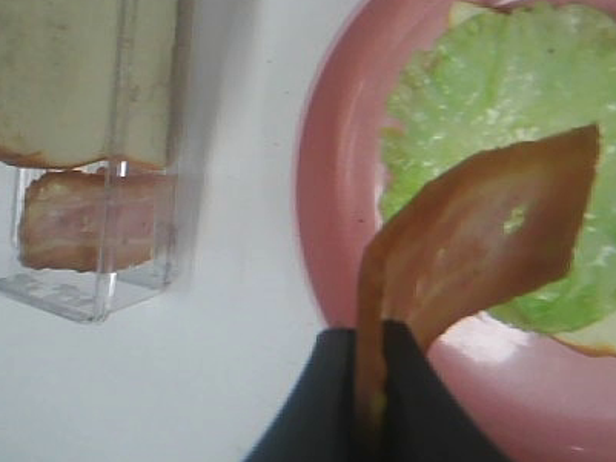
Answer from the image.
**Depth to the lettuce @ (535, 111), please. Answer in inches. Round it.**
10

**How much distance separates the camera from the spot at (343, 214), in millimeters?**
326

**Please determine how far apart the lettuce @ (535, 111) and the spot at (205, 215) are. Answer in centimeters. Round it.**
18

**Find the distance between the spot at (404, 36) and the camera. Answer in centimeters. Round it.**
30

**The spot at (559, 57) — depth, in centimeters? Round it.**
26

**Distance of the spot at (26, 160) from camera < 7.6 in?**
No.

